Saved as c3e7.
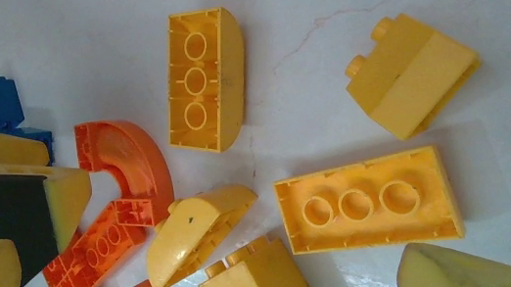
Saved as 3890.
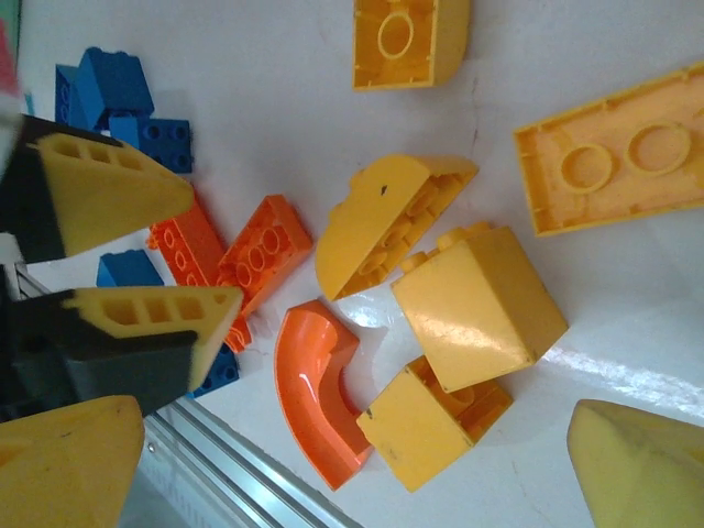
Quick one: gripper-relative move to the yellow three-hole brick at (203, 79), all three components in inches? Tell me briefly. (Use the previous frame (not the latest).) 0.1 in to the left, 0.3 in up and 4.1 in forward.
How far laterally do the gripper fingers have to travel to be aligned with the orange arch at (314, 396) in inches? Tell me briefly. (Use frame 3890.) 0.7 in to the left, more or less.
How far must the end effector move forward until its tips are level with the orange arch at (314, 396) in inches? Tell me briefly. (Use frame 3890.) 3.3 in forward.
